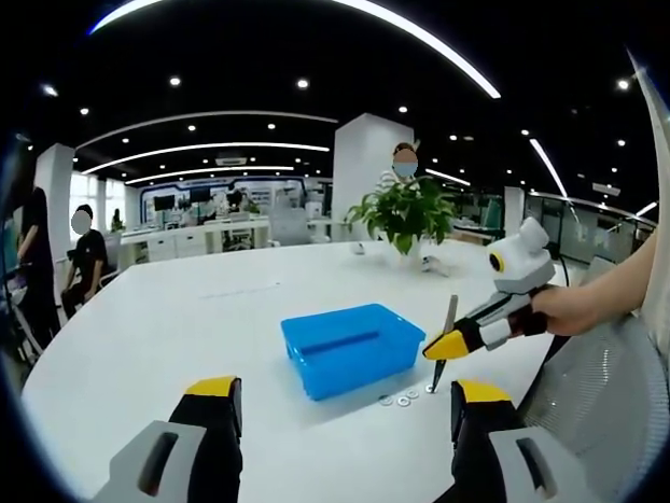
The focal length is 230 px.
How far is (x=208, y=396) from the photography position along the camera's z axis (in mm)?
72

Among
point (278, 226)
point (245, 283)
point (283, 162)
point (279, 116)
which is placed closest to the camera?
point (245, 283)

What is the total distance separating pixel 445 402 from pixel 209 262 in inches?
36.94

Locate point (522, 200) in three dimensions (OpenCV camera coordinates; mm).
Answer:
(4512, -1372, 4031)

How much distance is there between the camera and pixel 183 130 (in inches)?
123.72

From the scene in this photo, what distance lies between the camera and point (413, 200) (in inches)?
27.86

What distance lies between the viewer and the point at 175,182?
434.8cm

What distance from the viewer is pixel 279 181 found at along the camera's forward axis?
5080 mm

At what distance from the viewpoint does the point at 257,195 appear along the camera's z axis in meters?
4.934

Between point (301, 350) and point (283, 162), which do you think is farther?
point (283, 162)

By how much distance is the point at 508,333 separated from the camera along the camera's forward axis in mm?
169

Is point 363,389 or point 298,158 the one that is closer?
point 363,389

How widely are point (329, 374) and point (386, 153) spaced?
3.268 metres

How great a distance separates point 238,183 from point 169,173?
193.5cm

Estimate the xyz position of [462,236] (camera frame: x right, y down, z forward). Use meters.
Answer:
(1.475, -0.202, 2.344)

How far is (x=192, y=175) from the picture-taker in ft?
14.747

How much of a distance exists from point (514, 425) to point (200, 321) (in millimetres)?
484

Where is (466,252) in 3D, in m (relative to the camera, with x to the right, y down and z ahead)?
(0.775, -0.007, 1.179)

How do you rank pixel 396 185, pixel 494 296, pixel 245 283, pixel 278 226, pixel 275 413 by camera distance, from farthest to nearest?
pixel 278 226
pixel 396 185
pixel 245 283
pixel 494 296
pixel 275 413

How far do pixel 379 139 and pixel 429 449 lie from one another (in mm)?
3386

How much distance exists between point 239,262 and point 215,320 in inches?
19.25

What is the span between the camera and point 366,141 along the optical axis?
288.2cm

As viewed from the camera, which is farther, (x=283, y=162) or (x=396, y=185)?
(x=283, y=162)
